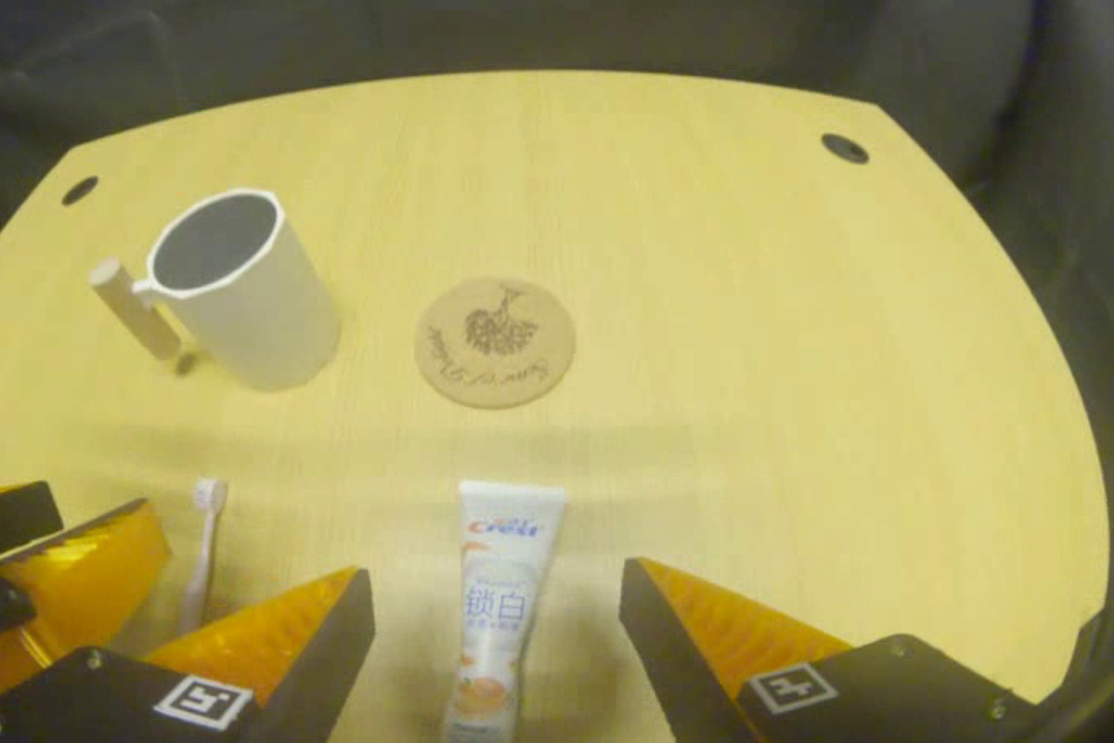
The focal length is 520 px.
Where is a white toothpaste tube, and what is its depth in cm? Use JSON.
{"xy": [490, 628], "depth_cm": 18.0}
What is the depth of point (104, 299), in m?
0.21
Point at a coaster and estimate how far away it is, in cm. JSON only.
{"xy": [495, 341], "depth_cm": 29.3}
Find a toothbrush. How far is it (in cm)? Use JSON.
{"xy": [208, 497], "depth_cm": 23.6}
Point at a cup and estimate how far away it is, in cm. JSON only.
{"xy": [244, 287], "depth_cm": 21.2}
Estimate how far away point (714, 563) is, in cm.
21.1
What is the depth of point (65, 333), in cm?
32.8
